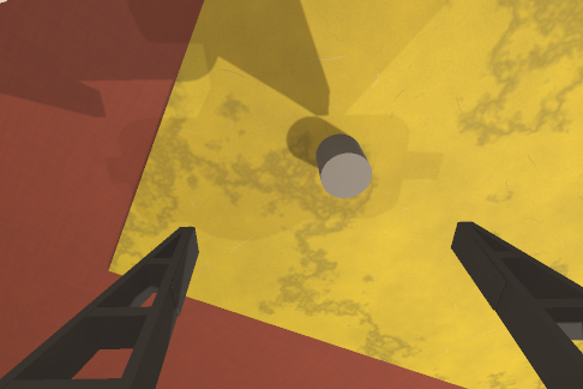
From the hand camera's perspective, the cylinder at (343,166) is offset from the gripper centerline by 6 millimeters up.
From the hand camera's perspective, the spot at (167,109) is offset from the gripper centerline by 25 millimeters up.
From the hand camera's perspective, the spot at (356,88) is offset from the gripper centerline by 35 millimeters up.
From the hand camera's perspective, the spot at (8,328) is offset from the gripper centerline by 132 millimeters down.
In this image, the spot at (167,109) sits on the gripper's left.
